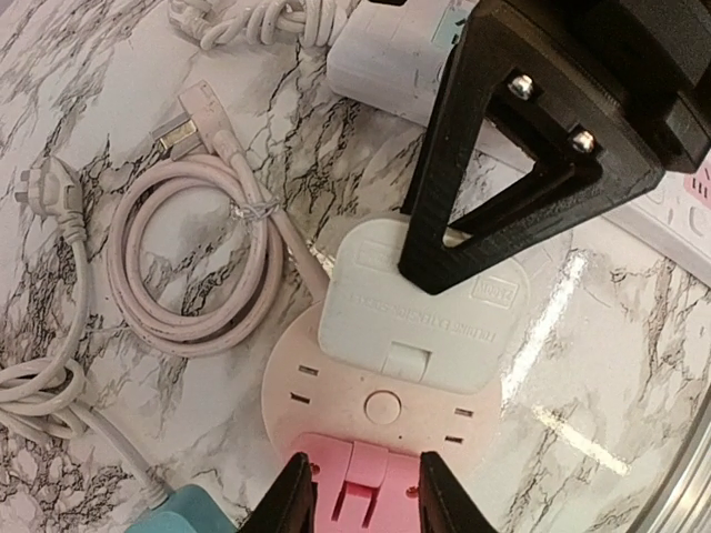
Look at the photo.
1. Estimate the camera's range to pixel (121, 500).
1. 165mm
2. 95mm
1. 165mm
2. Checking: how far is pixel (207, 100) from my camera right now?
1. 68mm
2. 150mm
2. 150mm
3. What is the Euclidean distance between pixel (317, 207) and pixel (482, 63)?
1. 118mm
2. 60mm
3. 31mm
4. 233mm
1. 118mm
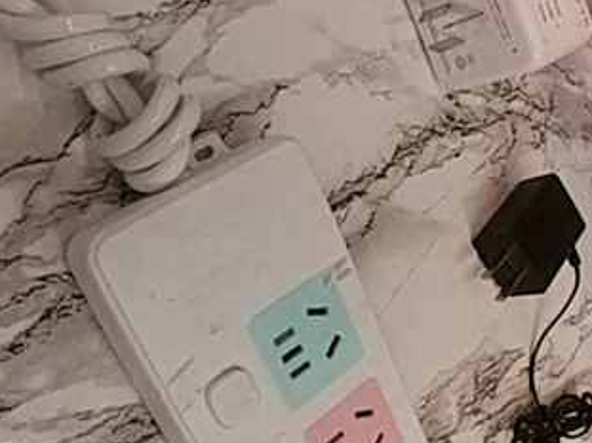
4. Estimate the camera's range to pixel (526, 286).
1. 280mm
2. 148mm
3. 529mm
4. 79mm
1. 280mm
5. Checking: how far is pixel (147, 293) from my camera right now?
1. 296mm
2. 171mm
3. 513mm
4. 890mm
2. 171mm
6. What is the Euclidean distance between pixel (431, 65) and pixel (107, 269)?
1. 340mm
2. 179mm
2. 179mm
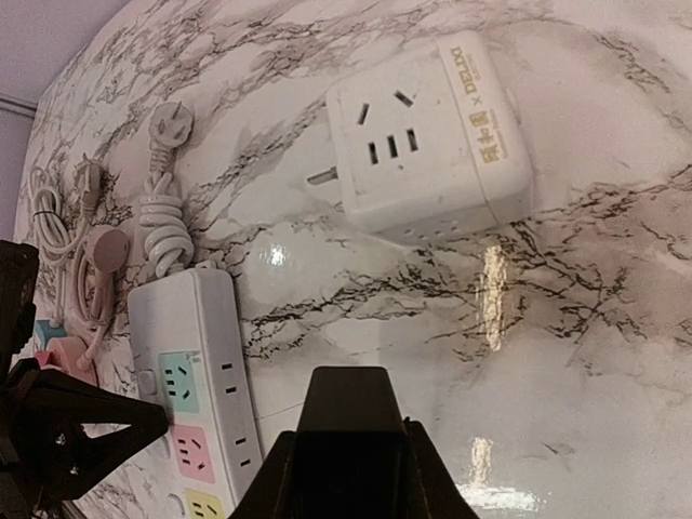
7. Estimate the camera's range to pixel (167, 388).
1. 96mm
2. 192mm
2. 192mm
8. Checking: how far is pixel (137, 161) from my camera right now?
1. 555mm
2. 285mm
2. 285mm
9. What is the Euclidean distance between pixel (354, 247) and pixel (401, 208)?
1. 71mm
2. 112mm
1. 71mm
